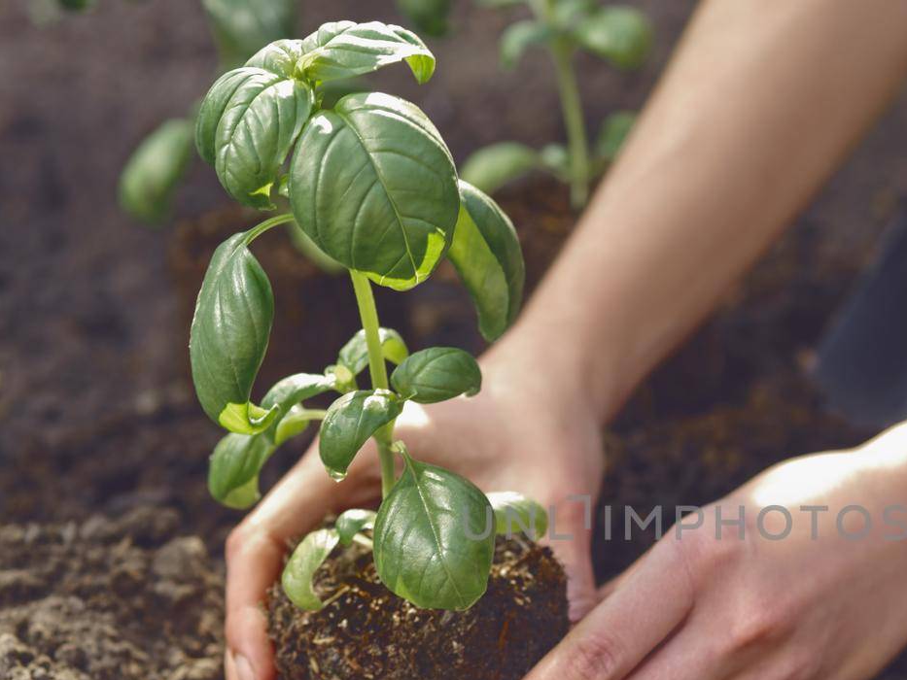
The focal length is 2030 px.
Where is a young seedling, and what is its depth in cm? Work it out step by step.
Position in the image: (378, 241)
Edges: (308, 36), (401, 595)
Size in pixels = sqrt((401 - 308)**2 + (595 - 36)**2) = 567 px
Actual size ~ 14.0 cm
Depth = focal length * actual size / size in pixels = 2030 * 14.0 / 567 = 50.1 cm
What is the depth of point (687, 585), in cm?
56.4
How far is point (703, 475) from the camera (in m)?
0.720
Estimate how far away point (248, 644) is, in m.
0.580
